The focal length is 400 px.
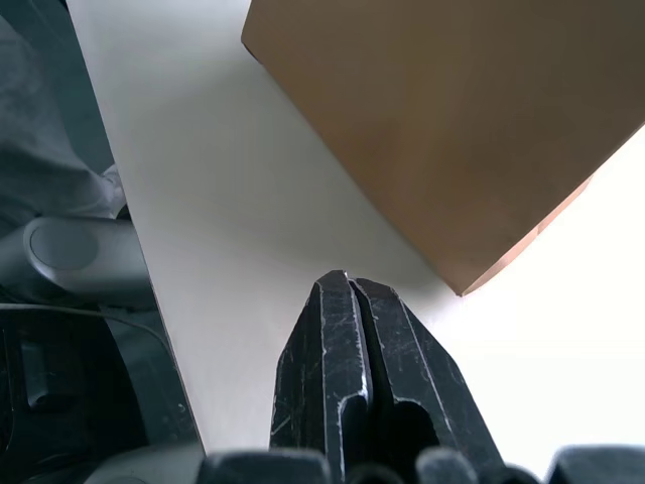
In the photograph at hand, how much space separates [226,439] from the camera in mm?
145

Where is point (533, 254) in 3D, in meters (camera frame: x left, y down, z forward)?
(-0.097, 0.006, 0.179)

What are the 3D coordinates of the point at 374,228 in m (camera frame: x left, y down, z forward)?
(-0.026, -0.006, 0.186)

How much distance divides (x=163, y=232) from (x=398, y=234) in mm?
111

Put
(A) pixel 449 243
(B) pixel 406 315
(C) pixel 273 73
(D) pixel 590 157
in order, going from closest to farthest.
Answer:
(B) pixel 406 315 < (D) pixel 590 157 < (A) pixel 449 243 < (C) pixel 273 73

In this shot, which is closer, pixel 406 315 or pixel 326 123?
pixel 406 315

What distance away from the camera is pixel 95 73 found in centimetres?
24.7

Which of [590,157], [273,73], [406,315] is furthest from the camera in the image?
[273,73]

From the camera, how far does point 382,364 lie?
6.2 cm

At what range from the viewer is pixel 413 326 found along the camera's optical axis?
70 mm

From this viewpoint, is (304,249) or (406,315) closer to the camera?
(406,315)

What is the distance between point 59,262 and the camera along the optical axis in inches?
15.08

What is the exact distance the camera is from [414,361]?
6.3 cm

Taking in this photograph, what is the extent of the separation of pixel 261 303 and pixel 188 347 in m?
0.034

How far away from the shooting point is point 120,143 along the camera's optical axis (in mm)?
218

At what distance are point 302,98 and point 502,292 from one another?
0.137 meters

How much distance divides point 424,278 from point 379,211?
0.127ft

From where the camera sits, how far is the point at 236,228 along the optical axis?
0.624 ft

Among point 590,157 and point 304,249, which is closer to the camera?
point 590,157

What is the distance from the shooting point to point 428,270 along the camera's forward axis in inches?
6.87

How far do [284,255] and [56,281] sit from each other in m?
0.309

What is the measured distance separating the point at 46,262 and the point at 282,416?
40.5 centimetres

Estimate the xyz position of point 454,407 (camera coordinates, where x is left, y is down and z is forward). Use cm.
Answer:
(-2.0, 2.4, 5.8)
